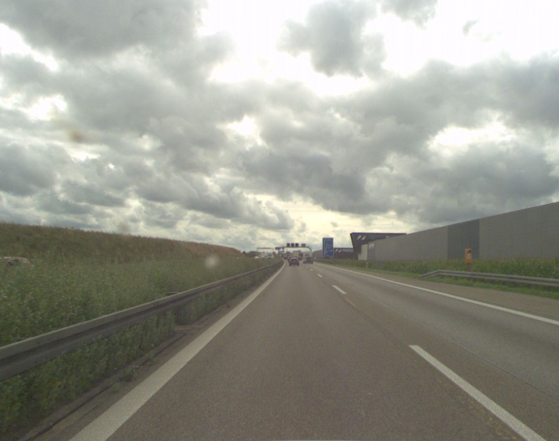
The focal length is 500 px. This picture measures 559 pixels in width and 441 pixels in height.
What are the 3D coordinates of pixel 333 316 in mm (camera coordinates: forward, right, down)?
(12442, 1396, 2424)

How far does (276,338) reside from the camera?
9175 millimetres

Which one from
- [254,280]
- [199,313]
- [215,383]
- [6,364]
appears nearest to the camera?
[6,364]

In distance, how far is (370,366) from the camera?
6.65 meters

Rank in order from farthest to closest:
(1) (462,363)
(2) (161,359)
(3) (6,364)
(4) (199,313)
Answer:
(4) (199,313) > (2) (161,359) > (1) (462,363) > (3) (6,364)

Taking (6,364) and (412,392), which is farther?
(412,392)

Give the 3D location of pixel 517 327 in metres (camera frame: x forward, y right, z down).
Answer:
(9.96, 4.93, 2.19)

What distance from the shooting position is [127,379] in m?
6.17

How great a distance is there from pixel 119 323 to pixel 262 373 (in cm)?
237

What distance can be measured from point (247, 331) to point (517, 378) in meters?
5.57

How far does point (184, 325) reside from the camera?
442 inches

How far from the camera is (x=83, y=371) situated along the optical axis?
5.77 metres

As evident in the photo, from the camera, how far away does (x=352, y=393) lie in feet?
17.7

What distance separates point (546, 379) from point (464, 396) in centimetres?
141

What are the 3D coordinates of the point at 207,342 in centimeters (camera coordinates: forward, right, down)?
(890, -130, 218)

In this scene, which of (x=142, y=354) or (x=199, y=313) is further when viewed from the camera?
(x=199, y=313)

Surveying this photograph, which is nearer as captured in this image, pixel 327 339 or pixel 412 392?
pixel 412 392

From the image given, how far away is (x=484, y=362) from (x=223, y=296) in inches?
421

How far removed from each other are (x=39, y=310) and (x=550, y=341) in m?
7.96

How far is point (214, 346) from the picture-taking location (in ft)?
27.8

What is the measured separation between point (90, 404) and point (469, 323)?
8.30 meters

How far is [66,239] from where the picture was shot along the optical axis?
57.7 meters

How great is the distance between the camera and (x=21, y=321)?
16.3ft
